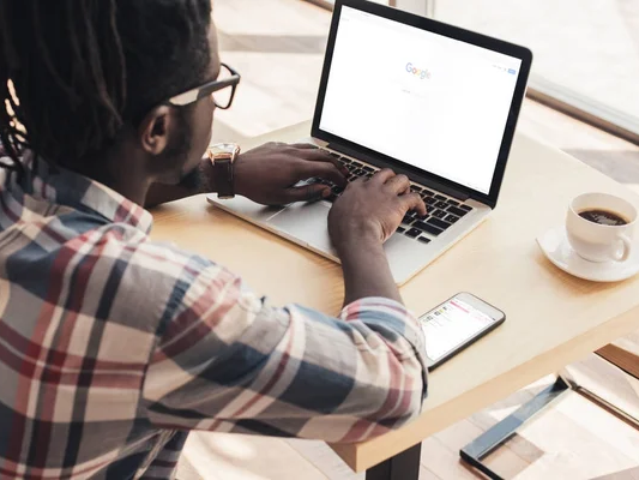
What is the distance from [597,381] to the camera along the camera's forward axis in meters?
2.14

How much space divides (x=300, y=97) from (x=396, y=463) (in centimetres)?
240

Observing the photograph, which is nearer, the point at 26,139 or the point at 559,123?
the point at 26,139

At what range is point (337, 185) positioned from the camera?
1433 millimetres

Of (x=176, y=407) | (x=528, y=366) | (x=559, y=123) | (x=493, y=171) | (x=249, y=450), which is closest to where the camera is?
(x=176, y=407)

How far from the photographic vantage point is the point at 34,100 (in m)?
0.90

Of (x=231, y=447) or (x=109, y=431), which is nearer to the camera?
(x=109, y=431)

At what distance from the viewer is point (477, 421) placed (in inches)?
80.3

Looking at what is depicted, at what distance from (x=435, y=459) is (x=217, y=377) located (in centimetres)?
117

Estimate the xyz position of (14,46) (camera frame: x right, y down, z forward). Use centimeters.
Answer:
(-29, -18, 87)

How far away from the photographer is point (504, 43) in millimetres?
1333

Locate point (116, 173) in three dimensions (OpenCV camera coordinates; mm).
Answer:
(-210, -69, 961)

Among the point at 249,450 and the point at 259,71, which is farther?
the point at 259,71

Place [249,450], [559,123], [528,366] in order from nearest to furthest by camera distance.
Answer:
[528,366] → [249,450] → [559,123]

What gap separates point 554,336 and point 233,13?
346cm

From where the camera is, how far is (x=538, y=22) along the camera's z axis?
356 centimetres

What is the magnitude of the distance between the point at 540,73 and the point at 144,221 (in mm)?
2776

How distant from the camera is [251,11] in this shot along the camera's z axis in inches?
171

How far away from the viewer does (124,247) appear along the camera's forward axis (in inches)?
34.3

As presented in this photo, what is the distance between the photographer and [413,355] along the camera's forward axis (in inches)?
39.8

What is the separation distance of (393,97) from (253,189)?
0.28m

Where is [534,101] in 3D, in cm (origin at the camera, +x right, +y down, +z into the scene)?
(78, -50, 340)

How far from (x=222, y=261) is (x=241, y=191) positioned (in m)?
0.14
